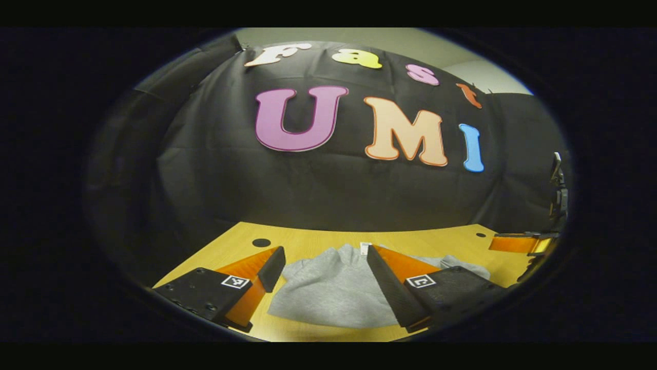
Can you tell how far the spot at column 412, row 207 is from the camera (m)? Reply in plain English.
Roughly 0.586 m.

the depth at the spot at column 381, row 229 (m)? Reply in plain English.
0.633 m or so.

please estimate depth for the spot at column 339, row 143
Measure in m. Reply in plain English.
Roughly 0.557 m from the viewpoint.

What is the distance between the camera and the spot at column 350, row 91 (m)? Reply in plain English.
Roughly 0.526 m.

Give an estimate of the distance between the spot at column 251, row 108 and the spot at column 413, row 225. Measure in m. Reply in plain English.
My estimate is 0.844 m.

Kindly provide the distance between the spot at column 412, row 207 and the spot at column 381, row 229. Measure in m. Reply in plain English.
Roughly 0.164 m in a straight line.

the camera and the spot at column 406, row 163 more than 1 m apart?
no

